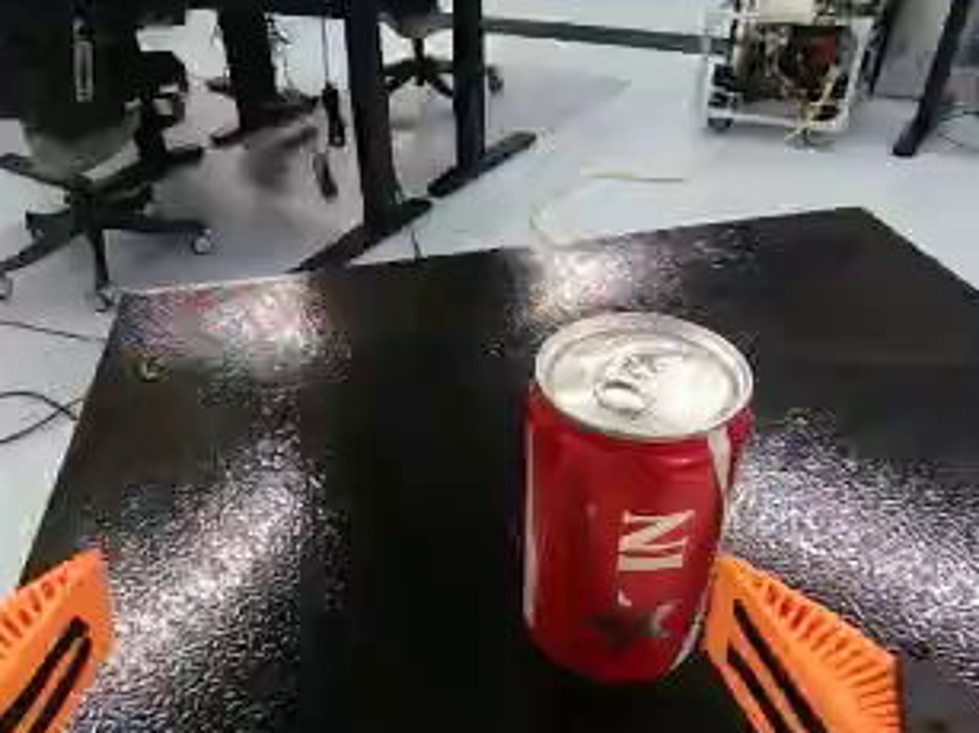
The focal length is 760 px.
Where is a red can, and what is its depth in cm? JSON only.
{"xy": [636, 492], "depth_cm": 19.2}
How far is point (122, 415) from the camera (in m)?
0.375
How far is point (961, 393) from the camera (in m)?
0.340
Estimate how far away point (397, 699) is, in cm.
24.7
